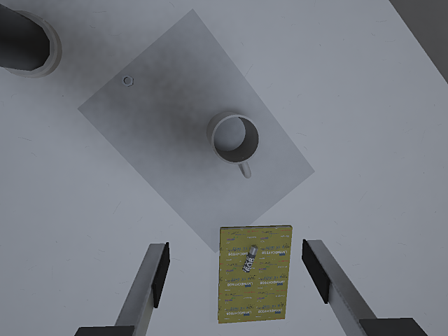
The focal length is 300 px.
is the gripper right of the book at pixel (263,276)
No
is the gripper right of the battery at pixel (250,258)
No
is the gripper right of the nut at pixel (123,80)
Yes
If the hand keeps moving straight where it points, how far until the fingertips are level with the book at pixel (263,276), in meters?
0.351 m
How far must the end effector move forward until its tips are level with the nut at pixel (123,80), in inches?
13.2 in
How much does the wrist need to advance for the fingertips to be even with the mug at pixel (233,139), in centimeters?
35.7 cm
